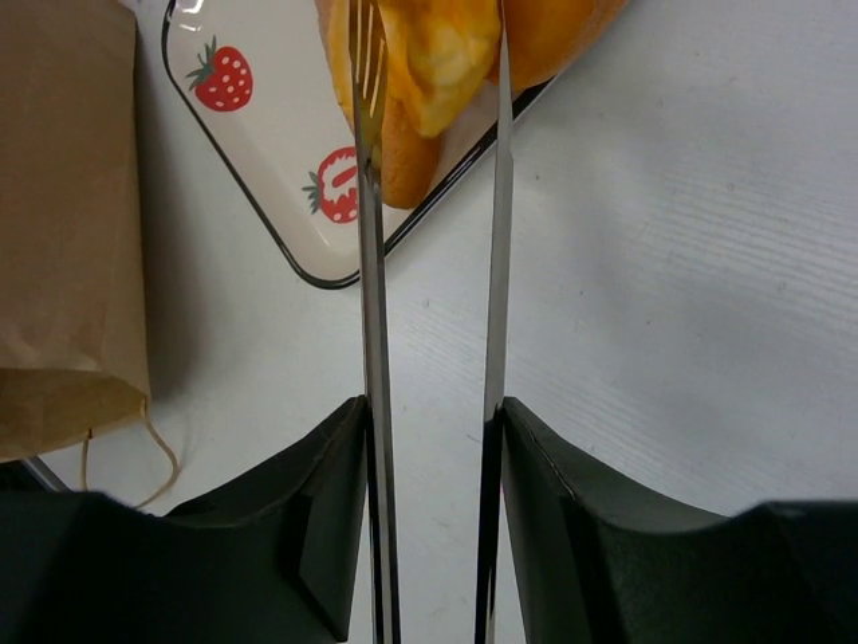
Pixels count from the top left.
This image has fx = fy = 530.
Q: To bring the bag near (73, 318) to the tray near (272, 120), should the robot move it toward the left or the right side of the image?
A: right
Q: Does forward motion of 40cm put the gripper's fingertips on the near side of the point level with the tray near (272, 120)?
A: nope
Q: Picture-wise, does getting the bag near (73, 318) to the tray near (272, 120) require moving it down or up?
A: up
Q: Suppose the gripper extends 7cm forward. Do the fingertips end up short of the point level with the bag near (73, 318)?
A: yep
